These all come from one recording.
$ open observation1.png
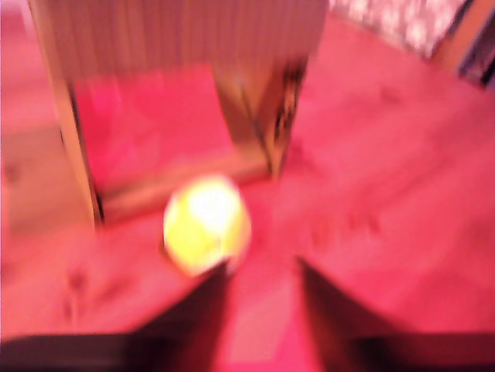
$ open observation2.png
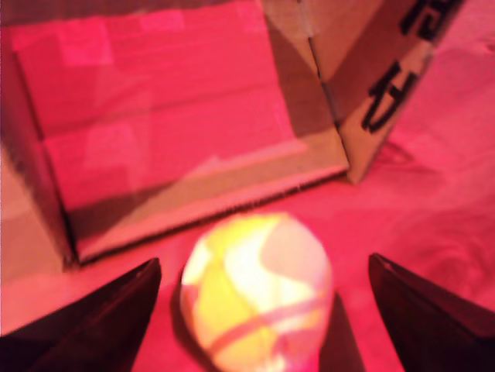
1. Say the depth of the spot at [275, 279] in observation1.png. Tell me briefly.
Close to 229 millimeters.
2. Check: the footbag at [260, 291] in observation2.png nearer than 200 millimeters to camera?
yes
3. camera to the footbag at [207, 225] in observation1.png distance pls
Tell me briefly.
Looks like 202 millimeters.
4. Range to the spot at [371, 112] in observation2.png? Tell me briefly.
160 millimeters from the camera.
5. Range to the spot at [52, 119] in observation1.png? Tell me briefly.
Somewhere near 316 millimeters.
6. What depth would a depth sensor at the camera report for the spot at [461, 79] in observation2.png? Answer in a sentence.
The camera is 266 millimeters from the spot at [461, 79] in observation2.png.
